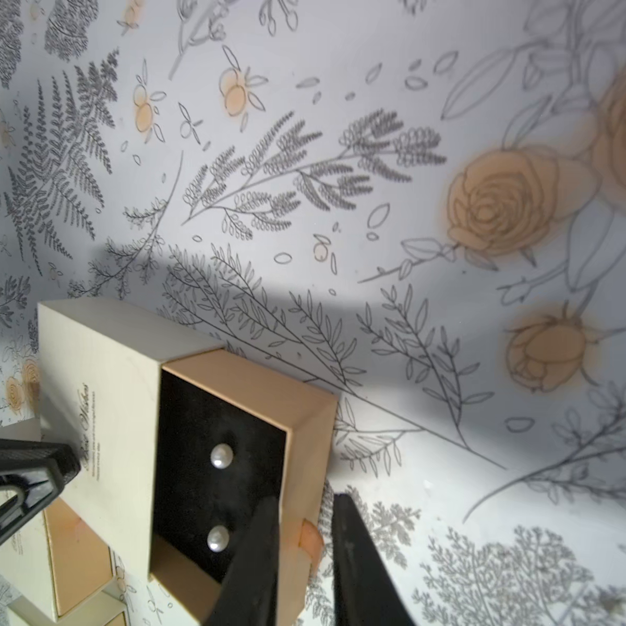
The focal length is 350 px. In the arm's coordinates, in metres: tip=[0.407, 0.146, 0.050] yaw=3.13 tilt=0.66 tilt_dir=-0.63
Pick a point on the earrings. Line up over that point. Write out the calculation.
Earrings: at (222, 458)
Going straight down, the gripper lands at: (359, 456)
Offset right in the image ≈ -0.042 m
Offset up in the image ≈ -0.001 m
Image right, in the arm's axes = (cos(yaw), sin(yaw)) = (cos(3.13), sin(3.13)) = (-1.000, 0.012)
Image up, in the arm's axes = (-sin(yaw), cos(yaw)) = (-0.012, -1.000)
Move = offset right × image right + offset up × image up = -0.042 × (-1.000, 0.012) + (-0.001) × (-0.012, -1.000) = (0.042, 0.000) m
Goal = tip + move = (0.407, 0.146) + (0.042, 0.000) = (0.449, 0.146) m
Length of the move = √(0.042² + 0.000²) = 0.042 m
Lined up before the move (within 0.02 m)? 0.042 ≥ 0.02, so no
